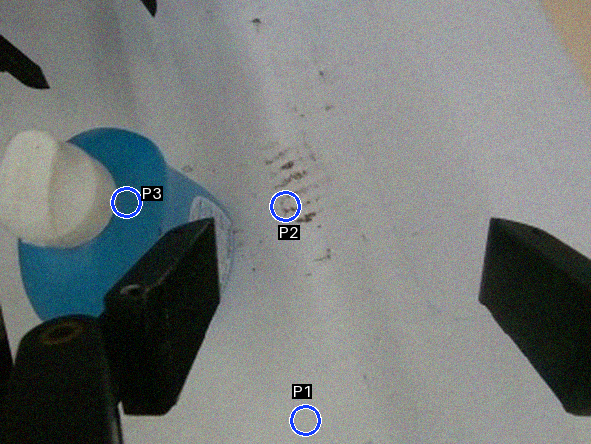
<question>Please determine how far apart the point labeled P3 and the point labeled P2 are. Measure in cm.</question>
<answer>18.0cm</answer>
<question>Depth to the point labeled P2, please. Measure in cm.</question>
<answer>31.7cm</answer>
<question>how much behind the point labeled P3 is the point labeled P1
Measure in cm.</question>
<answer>14.0cm</answer>
